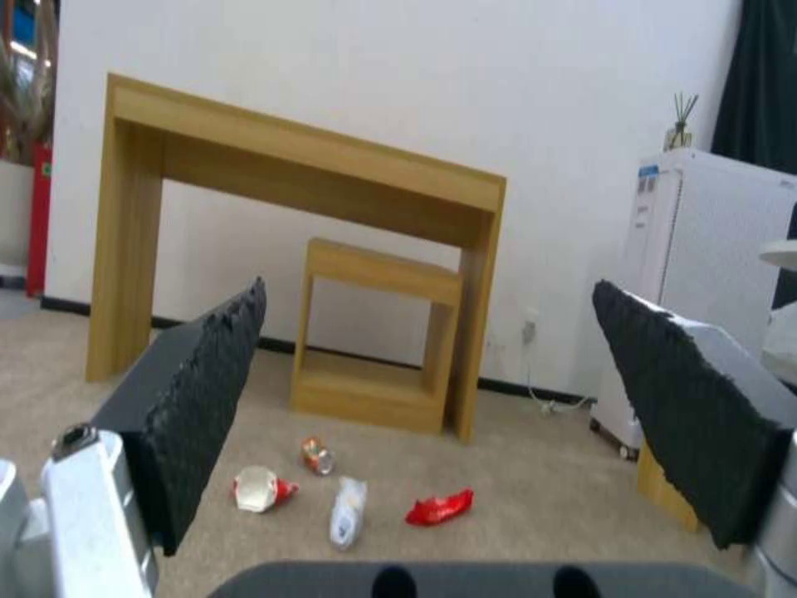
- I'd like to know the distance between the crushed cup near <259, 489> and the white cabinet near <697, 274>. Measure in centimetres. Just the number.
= 174.5
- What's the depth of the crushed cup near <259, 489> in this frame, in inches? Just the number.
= 38.3
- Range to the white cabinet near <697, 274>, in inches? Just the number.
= 64.2
